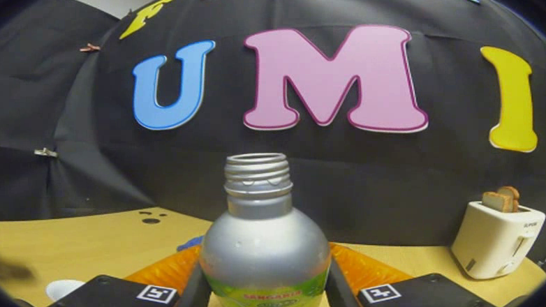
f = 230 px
**Question:** i need the depth for the surface at (x=159, y=275)
[metres]
**Answer:** Along the camera's viewing axis, the surface at (x=159, y=275) is 0.08 m out.

**Question:** Give me the range from the camera to the surface at (x=290, y=87). [metres]
**Answer:** Looking through the camera, the surface at (x=290, y=87) is about 0.45 m away.

**Question:** Compare the surface at (x=284, y=178) with the surface at (x=408, y=57): which one is closer to the camera?
**Answer:** Of the surface at (x=284, y=178) and the surface at (x=408, y=57), the lower depth value goes to the surface at (x=284, y=178).

**Question:** When you look at this picture and think about how far things are from the camera, which would you say is nearer, the surface at (x=364, y=271) or the surface at (x=445, y=151)?
**Answer:** Checking the surface at (x=364, y=271) against the surface at (x=445, y=151), the one with less depth is the surface at (x=364, y=271).

